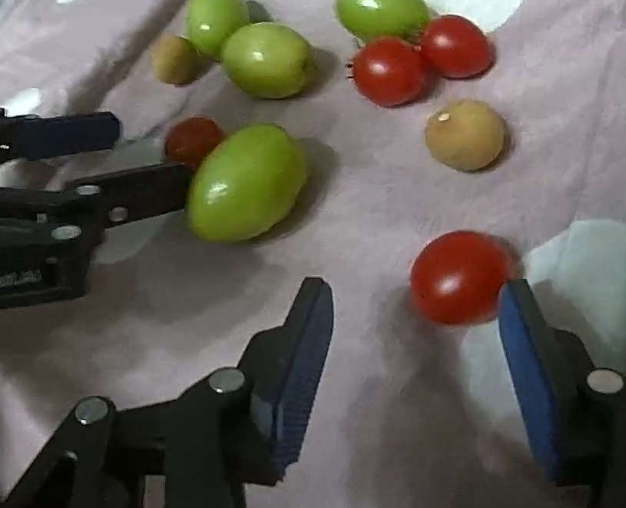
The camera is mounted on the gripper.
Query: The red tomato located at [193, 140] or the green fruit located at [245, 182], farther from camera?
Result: The red tomato.
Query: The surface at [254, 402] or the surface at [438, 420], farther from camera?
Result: The surface at [438, 420].
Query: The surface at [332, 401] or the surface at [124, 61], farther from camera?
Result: The surface at [124, 61].
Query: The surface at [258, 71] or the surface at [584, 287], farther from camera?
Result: The surface at [258, 71].
